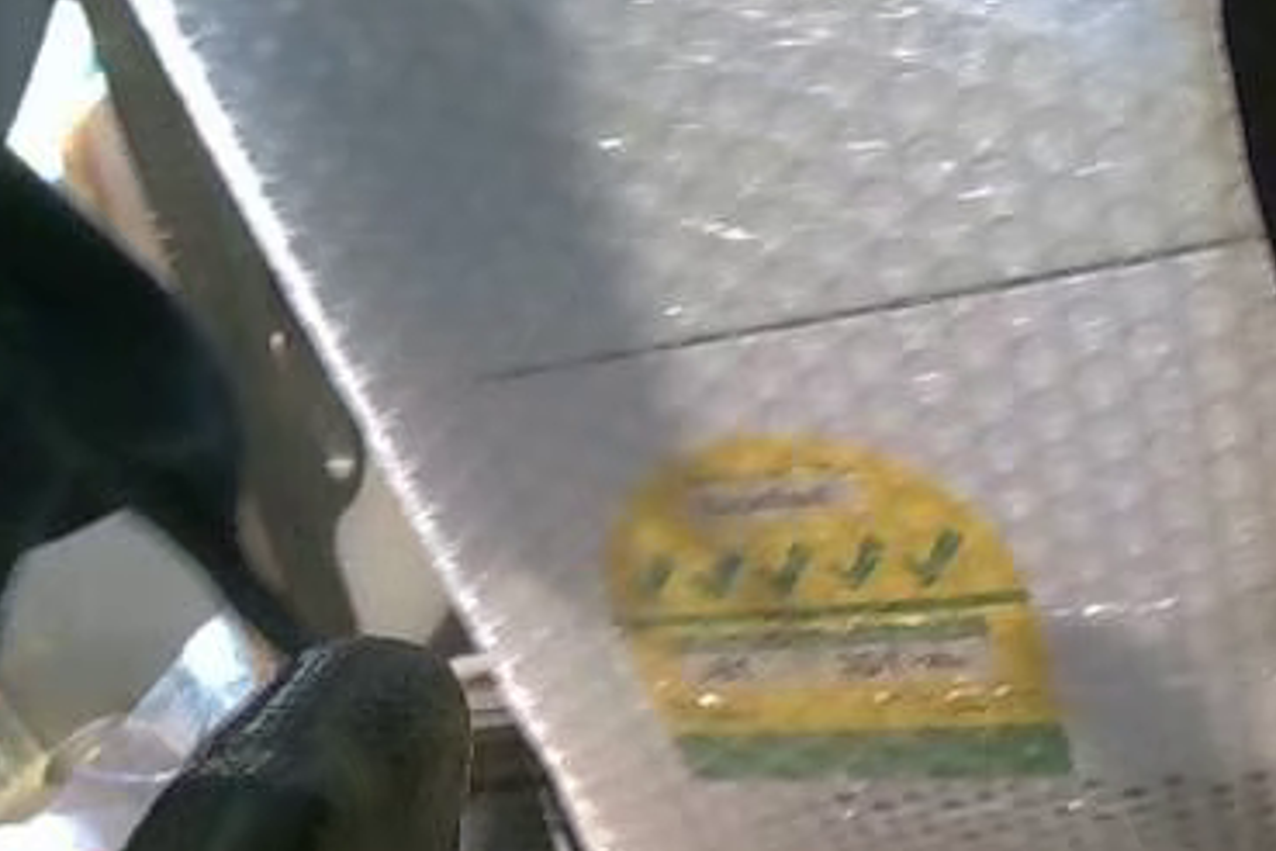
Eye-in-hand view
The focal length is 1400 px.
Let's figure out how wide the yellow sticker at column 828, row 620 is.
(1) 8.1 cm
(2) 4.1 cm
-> 1
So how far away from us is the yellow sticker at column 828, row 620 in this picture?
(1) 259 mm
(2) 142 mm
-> 1
